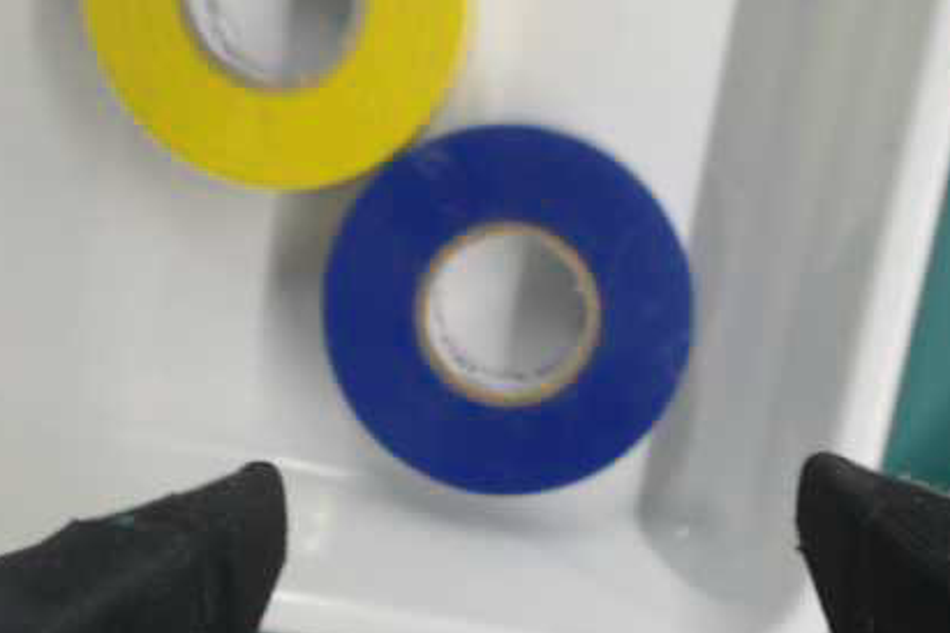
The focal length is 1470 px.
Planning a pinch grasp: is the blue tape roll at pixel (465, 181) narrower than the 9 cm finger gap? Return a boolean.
True
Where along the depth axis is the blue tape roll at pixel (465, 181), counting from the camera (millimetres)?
285
